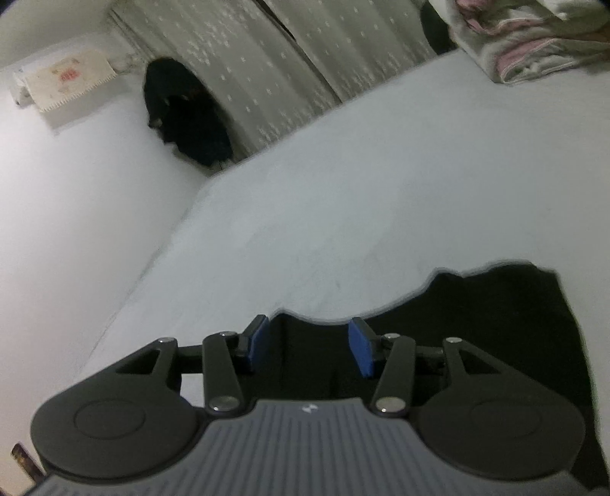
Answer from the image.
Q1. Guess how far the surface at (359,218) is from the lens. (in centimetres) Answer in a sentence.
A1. The scene depth at the surface at (359,218) is 38.3 cm.

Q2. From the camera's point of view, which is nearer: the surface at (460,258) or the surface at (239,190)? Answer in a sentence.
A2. Between the surface at (460,258) and the surface at (239,190), the one that comes first in depth is the surface at (460,258).

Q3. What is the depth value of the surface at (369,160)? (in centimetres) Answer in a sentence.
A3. The distance from the camera to the surface at (369,160) comes out to 49.5 cm.

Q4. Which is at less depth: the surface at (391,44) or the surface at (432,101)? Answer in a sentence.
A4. Checking the surface at (391,44) against the surface at (432,101), the one with less depth is the surface at (432,101).

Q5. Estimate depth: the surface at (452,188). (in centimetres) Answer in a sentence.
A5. The distance from the camera to the surface at (452,188) is 30.2 cm.

